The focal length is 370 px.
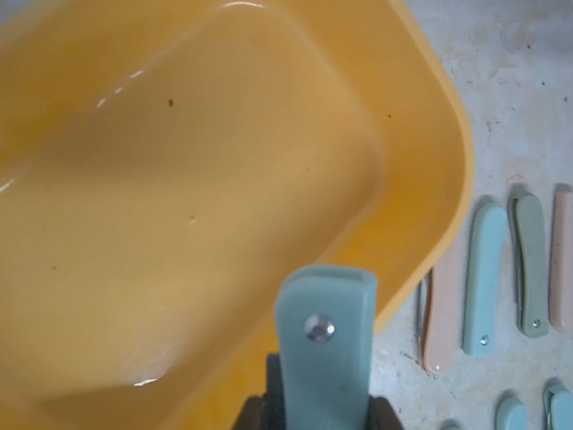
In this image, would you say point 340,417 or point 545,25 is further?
point 545,25

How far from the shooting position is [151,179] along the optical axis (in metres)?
0.187

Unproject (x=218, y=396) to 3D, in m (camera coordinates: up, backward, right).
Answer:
(-0.084, -0.193, -0.033)

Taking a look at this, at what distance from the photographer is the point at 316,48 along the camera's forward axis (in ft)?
0.657

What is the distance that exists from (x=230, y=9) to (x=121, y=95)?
6.9 cm

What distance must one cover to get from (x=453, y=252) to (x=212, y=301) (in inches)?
6.11

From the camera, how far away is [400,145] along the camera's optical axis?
7.94 inches

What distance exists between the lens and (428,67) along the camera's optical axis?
0.153 meters

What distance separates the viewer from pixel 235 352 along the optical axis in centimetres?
20.5

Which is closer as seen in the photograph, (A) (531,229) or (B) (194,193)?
(B) (194,193)

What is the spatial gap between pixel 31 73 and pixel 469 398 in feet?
0.993

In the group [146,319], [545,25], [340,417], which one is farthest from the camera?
[545,25]

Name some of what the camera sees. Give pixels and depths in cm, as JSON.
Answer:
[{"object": "fruit knife", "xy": [321, 334], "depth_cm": 7.5}]

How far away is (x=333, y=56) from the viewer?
7.71 inches

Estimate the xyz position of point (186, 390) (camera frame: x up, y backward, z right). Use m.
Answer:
(-0.085, -0.200, -0.051)

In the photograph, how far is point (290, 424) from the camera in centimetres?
7.9

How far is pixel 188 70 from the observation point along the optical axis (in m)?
0.187

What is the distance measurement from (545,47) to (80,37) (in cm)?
29.6
